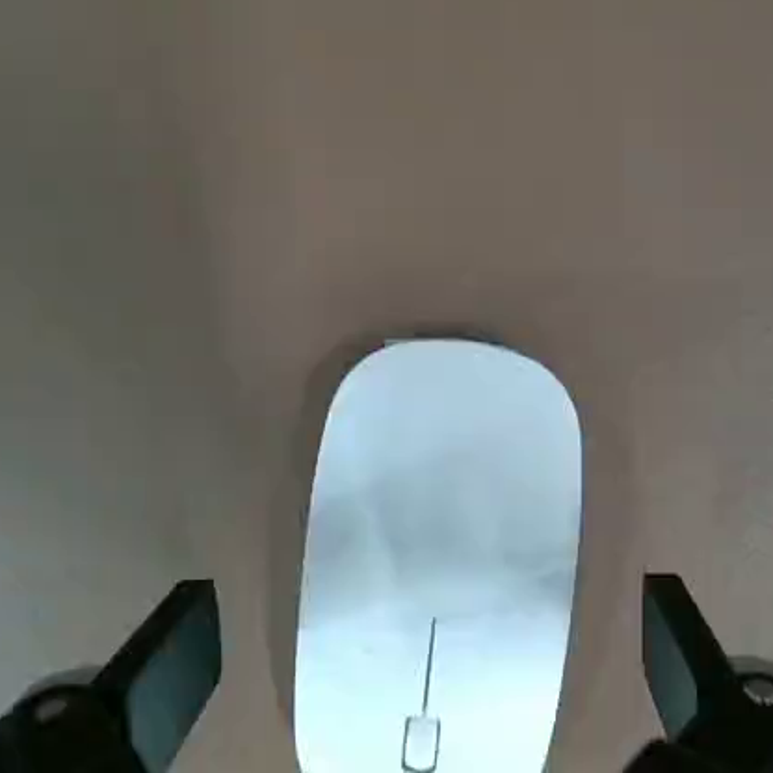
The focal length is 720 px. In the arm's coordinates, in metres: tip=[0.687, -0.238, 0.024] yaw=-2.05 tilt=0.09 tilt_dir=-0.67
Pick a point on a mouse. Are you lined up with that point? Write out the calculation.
Mouse: at (433, 552)
Where the gripper would land: (436, 582)
Gap right in the picture ≈ 0.000 m
Gap up in the picture ≈ 0.007 m
Picture right, in the arm's axes = (cos(yaw), sin(yaw)) = (cos(-2.05), sin(-2.05)) = (-0.461, -0.887)
Picture up, in the arm's axes = (-sin(yaw), cos(yaw)) = (0.887, -0.461)
Move = gap right * picture right + gap up * picture up = 0.000 * (-0.461, -0.887) + 0.007 * (0.887, -0.461) = (0.006, -0.003) m
Goal = tip + move = (0.687, -0.238) + (0.006, -0.003) = (0.693, -0.241) m
Length of the move = sqrt(0.006^2 + (-0.003)^2) = 0.007 m
Lined up (within 0.02 m)? 0.007 < 0.02, so yes
